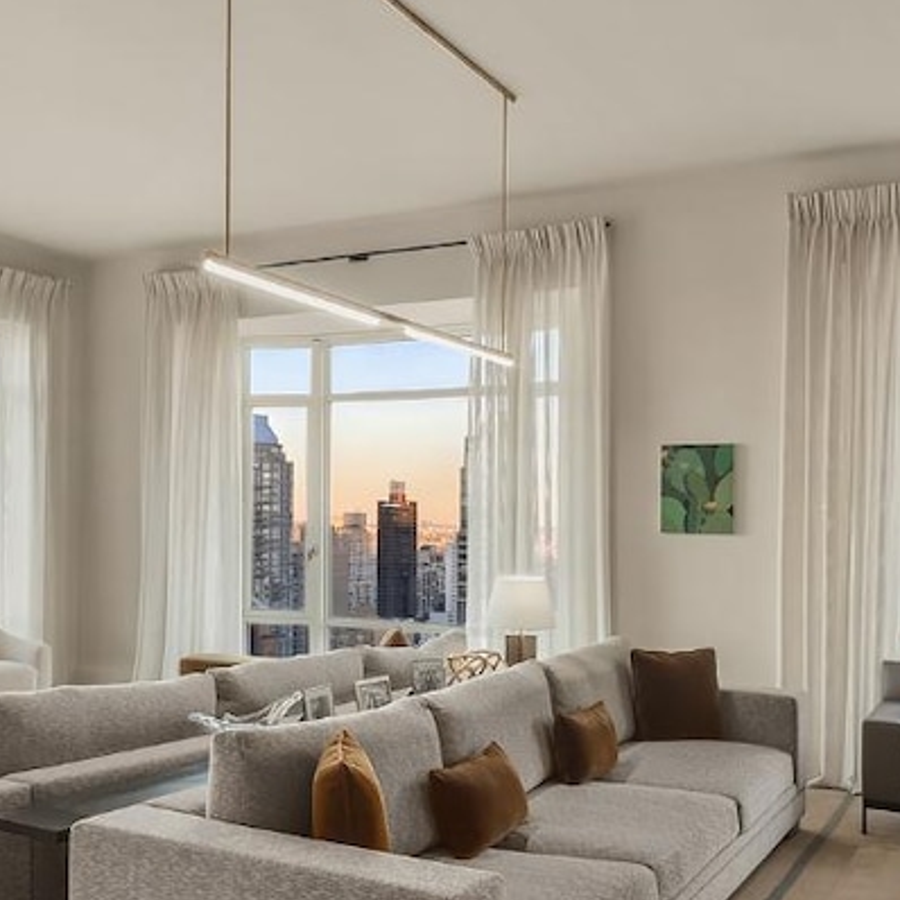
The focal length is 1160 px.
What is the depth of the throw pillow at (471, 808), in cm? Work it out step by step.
Endpoints: (434, 833), (527, 791)
True size: about 27.5 cm
Size in pixels = sqrt((527 - 434)^2 + (833 - 791)^2) = 102 px
Depth = focal length * true size / size in pixels = 1160 * 27.5 / 102 = 312.7 cm
